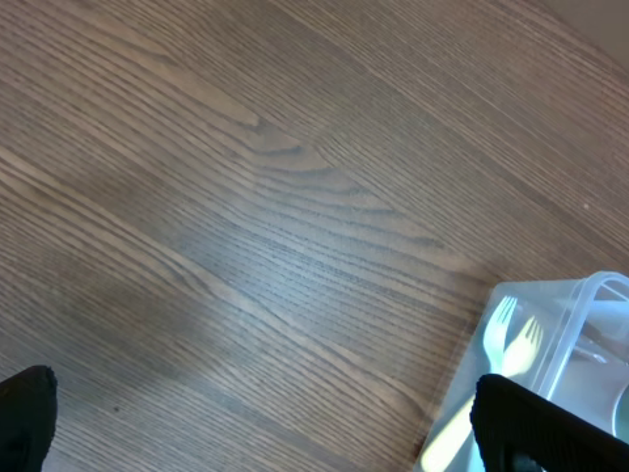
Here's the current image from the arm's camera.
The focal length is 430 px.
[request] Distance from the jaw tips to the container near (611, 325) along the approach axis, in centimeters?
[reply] 20.7 cm.
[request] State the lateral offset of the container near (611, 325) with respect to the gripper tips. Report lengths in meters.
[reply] Roughly 0.281 m to the right.
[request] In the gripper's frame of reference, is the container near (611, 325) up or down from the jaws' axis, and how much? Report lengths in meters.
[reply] It's 0.144 m down in the gripper's frame.
